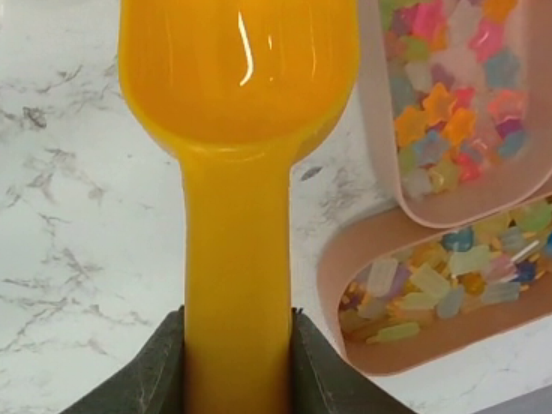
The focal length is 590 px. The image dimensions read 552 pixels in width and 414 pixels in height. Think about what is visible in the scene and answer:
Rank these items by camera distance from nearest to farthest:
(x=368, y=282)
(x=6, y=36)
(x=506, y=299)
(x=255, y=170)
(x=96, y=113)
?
(x=255, y=170) < (x=6, y=36) < (x=96, y=113) < (x=368, y=282) < (x=506, y=299)

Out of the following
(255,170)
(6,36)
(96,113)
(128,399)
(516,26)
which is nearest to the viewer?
(128,399)

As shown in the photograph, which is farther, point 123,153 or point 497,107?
point 497,107

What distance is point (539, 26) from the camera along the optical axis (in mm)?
315

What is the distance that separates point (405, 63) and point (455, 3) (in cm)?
3.7

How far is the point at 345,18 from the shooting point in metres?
0.147

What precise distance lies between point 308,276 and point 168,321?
0.834 ft

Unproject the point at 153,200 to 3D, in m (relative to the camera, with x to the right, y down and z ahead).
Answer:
(-0.068, -0.003, 0.323)

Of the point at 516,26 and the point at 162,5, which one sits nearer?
the point at 162,5

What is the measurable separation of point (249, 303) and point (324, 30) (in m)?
0.069

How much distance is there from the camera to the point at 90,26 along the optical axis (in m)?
0.272

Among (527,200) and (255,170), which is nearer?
(255,170)

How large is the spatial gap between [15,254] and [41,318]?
0.047m

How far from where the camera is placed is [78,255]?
32.6 cm

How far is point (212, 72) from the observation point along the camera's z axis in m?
0.140

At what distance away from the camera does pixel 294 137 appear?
13.3 cm

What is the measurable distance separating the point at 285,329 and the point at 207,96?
5.6cm

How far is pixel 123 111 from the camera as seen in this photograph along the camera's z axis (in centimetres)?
29.5

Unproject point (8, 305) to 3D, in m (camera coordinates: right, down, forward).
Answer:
(-0.155, 0.057, 0.328)

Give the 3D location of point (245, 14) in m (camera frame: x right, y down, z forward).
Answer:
(-0.008, -0.046, 0.143)

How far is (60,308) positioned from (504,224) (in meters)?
0.280

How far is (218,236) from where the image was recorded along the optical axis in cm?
12.2

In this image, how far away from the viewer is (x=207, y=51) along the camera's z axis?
0.141 meters
